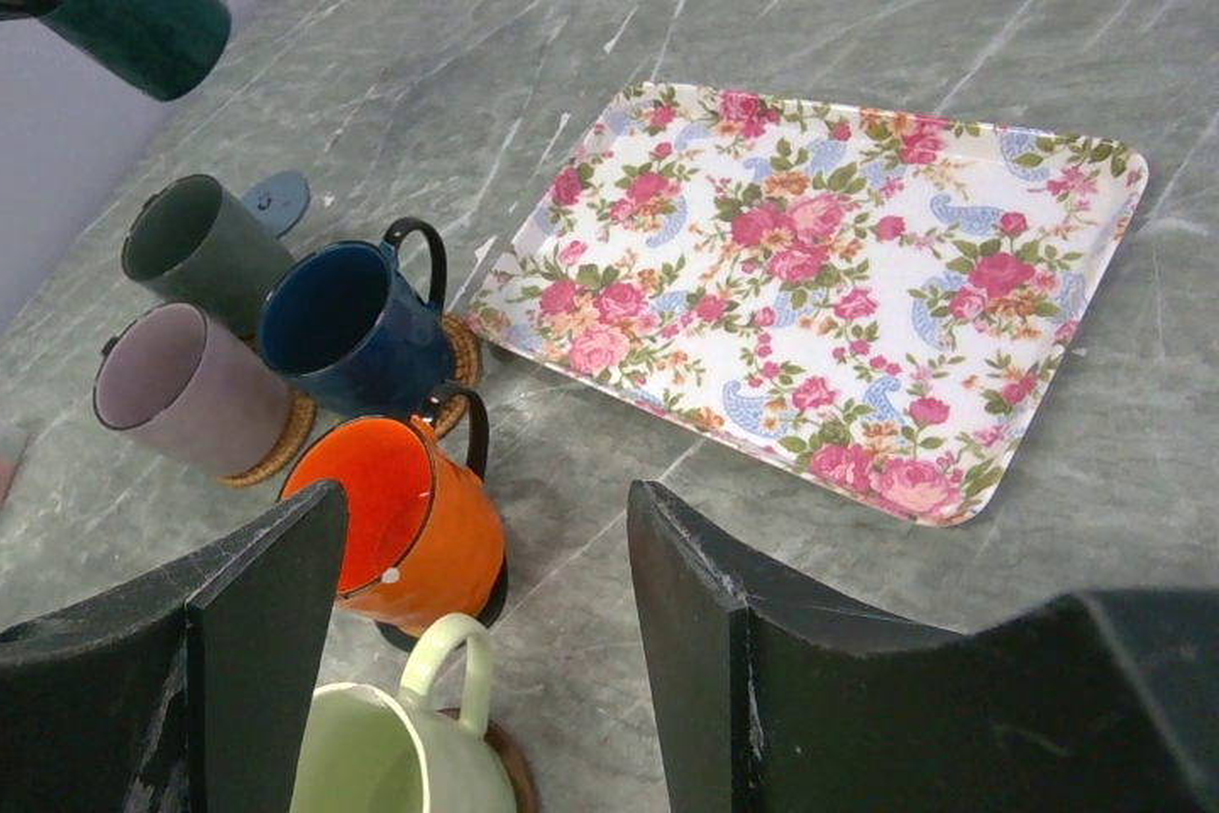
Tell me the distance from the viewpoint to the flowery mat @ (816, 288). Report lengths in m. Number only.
0.383
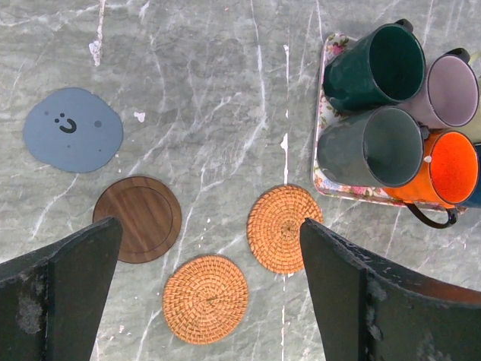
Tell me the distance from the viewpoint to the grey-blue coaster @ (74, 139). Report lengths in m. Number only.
0.324
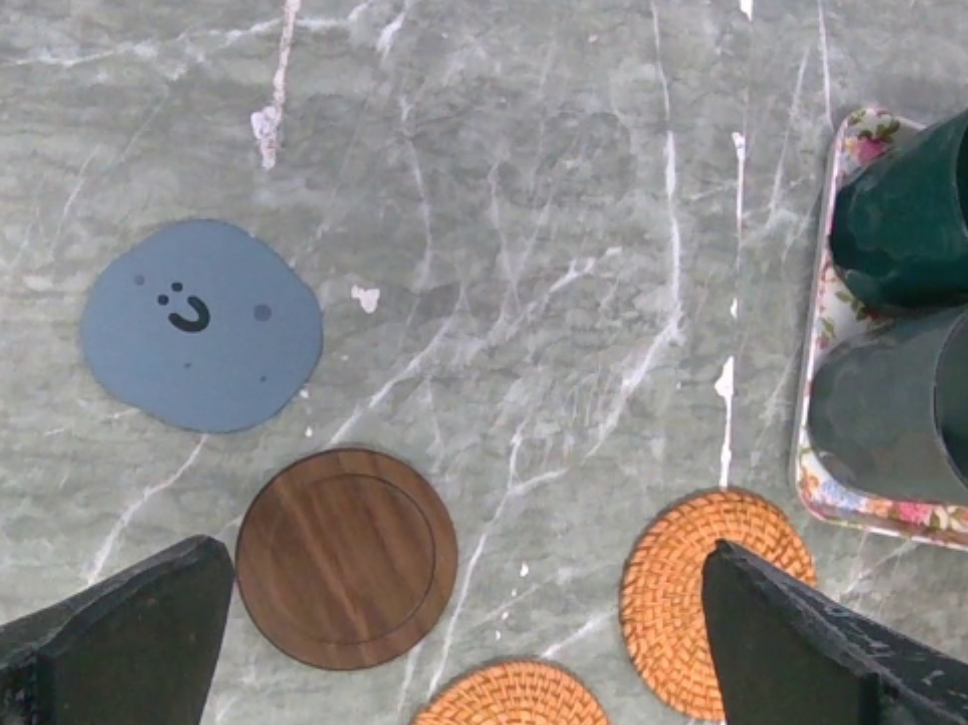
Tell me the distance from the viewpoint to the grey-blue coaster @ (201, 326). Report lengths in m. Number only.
0.343
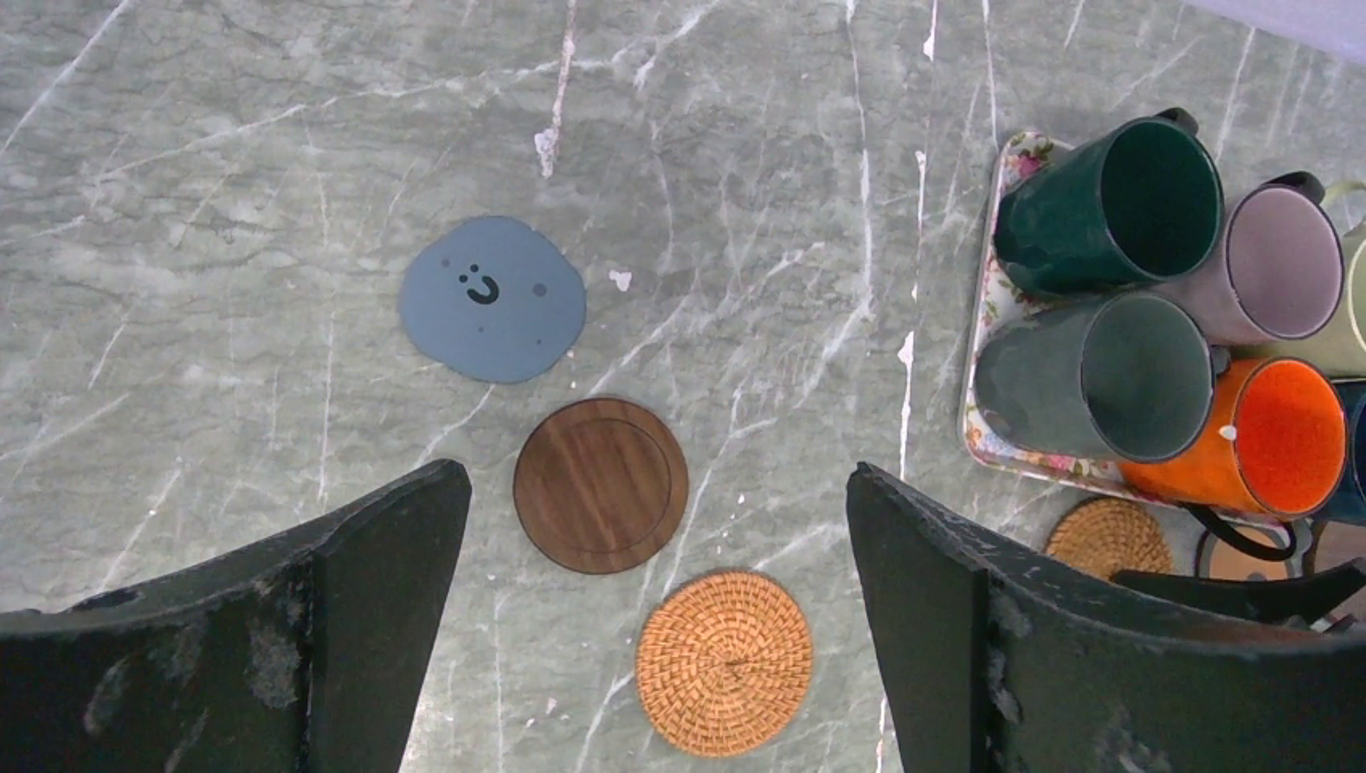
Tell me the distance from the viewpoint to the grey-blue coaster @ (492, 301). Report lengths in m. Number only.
0.352
